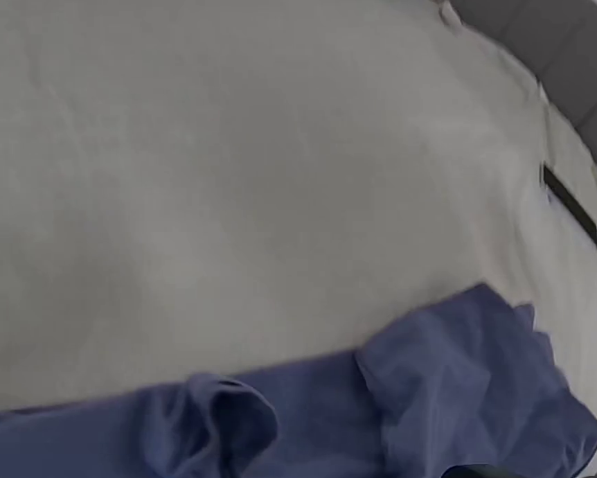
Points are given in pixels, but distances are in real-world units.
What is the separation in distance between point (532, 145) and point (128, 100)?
61.8cm

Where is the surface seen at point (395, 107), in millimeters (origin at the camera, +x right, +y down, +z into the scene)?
(121, -160, 462)

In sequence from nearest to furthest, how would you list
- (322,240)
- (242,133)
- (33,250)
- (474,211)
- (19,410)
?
(19,410), (33,250), (322,240), (242,133), (474,211)

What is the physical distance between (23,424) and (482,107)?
0.692m

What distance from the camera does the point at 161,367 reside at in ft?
0.664

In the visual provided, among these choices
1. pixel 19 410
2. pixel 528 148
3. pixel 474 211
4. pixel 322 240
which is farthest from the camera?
pixel 528 148

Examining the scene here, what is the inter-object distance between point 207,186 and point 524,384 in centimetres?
28.5

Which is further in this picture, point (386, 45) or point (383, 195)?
point (386, 45)

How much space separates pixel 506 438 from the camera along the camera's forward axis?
0.237 metres

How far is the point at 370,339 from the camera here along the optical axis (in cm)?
26.5

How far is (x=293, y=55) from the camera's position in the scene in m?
0.449

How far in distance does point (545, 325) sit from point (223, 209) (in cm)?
35.1

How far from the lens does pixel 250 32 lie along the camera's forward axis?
1.477 ft

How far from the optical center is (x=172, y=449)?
0.166 m

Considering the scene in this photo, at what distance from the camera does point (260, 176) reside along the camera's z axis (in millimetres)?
311

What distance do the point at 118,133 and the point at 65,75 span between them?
0.095 m

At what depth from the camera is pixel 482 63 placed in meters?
0.743

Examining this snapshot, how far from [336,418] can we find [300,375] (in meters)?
0.035

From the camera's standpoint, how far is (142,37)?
368mm

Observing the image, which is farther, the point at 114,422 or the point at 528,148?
the point at 528,148

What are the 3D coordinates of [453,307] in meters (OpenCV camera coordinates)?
(0.125, 0.051, 0.298)

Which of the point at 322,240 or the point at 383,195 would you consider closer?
the point at 322,240

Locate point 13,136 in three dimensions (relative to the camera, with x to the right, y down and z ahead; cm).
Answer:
(-21.1, -8.5, 23.9)
